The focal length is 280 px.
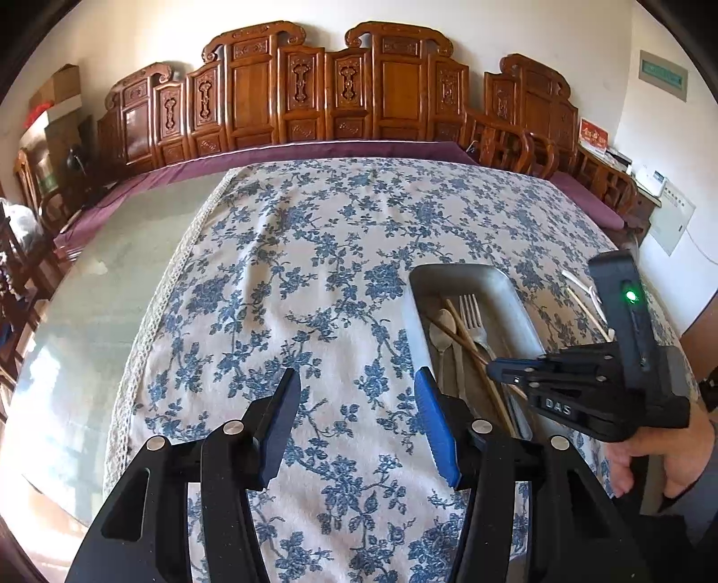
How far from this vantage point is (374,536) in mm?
163

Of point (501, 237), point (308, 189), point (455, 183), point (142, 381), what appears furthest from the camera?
point (455, 183)

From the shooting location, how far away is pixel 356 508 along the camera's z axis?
179mm

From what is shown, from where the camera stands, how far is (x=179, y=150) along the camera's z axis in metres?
1.044

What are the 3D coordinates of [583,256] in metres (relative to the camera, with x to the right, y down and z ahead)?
(0.463, -0.100, 0.422)

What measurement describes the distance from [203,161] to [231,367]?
1.212 meters

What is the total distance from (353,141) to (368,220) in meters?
0.893

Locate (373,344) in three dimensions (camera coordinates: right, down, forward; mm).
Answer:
(16, 41, 285)

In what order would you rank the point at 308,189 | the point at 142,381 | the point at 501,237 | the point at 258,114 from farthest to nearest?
1. the point at 258,114
2. the point at 308,189
3. the point at 501,237
4. the point at 142,381

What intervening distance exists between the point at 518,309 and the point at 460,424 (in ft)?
0.736

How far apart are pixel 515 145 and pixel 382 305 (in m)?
0.945

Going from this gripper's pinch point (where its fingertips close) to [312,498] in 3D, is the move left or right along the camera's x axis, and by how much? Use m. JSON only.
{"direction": "left", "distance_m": 0.038}

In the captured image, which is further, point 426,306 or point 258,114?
point 258,114

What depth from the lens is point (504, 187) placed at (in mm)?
594

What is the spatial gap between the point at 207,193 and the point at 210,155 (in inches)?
33.17

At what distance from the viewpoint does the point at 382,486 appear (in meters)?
0.192

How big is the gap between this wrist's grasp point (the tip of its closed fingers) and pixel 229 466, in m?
0.077

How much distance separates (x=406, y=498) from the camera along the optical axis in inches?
7.28

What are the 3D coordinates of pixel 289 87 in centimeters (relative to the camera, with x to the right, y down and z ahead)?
(-32.2, -101.1, 95.8)

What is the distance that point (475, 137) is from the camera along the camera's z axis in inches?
40.65

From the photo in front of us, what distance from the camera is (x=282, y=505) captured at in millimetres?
176

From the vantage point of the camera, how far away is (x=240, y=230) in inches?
16.52

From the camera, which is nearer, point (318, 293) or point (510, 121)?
point (318, 293)

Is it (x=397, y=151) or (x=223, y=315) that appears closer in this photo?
(x=223, y=315)

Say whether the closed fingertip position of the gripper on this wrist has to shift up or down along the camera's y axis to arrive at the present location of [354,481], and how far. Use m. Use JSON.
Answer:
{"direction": "down", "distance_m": 0.111}

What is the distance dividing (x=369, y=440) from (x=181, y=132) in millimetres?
1560

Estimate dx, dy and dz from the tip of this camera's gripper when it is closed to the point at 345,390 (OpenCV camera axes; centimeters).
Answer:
(-1.2, 4.6, 12.1)
